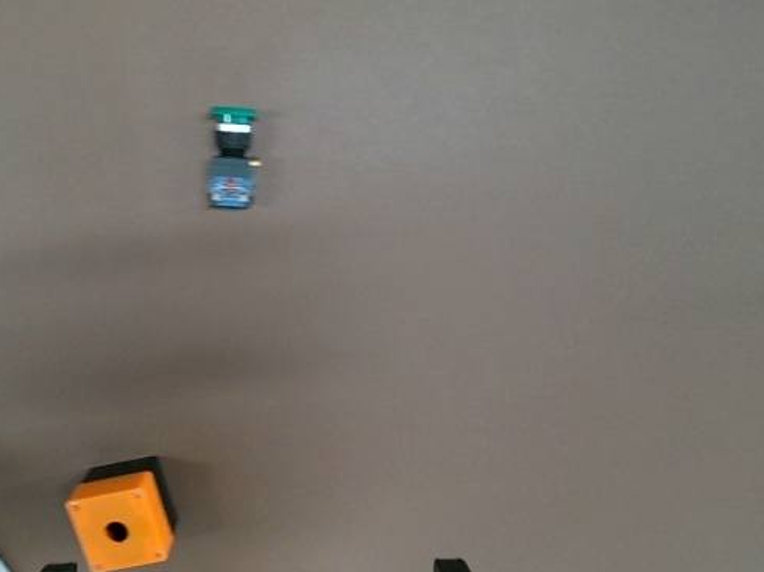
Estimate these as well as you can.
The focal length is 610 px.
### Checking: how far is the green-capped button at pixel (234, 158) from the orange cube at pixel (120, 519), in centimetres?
33.1 centimetres

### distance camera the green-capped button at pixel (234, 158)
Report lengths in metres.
0.484 metres

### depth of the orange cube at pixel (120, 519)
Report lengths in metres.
0.542 metres

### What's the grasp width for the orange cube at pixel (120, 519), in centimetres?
8.4 centimetres

